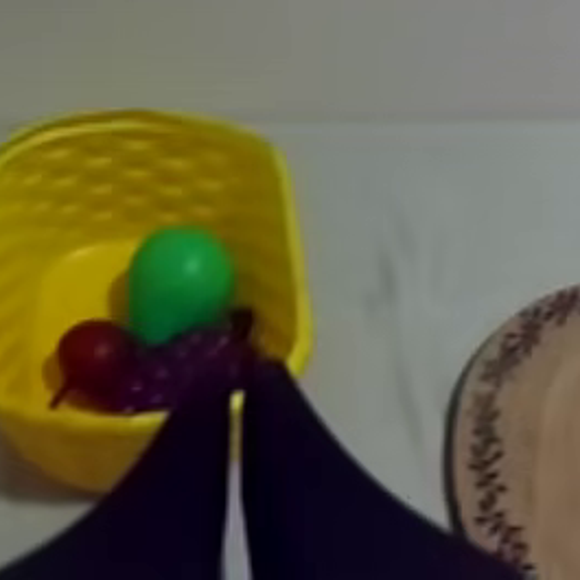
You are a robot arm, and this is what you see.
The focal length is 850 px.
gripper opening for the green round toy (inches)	2.6
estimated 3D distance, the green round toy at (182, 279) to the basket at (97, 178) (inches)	3.9
